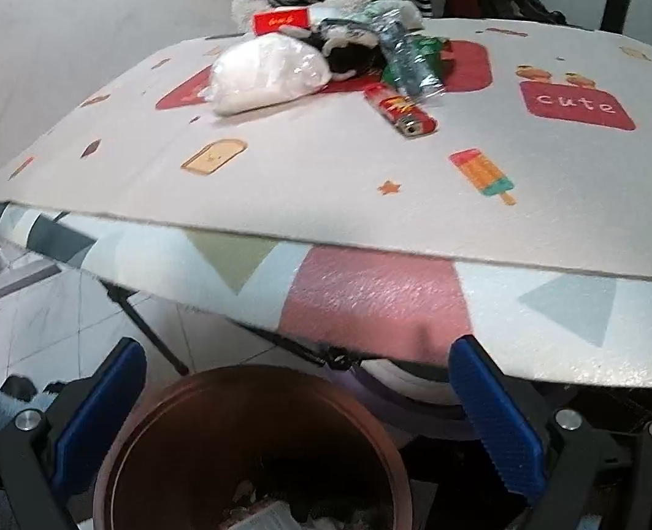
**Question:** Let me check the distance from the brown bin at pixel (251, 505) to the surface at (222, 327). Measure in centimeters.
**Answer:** Close to 44.3 cm.

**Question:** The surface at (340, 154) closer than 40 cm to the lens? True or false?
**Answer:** true

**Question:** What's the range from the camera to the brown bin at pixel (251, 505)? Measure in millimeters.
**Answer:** Somewhere near 399 mm.

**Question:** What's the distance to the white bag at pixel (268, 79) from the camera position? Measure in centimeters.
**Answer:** Maybe 28.0 cm.

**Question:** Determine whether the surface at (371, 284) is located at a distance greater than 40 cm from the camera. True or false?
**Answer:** false

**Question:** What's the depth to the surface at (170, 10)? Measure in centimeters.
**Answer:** 91.4 cm from the camera.

